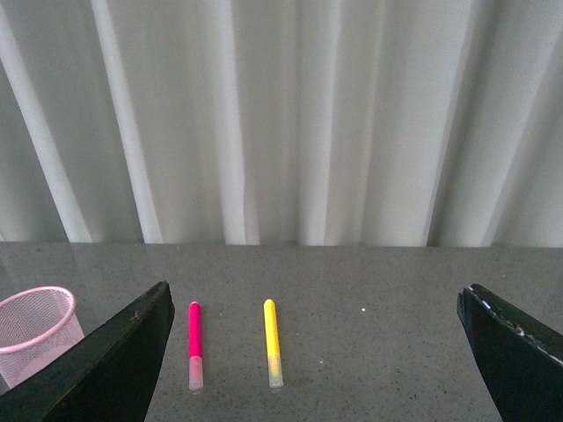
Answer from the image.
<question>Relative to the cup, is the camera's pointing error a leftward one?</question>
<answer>no</answer>
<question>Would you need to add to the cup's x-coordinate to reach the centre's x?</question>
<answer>yes</answer>
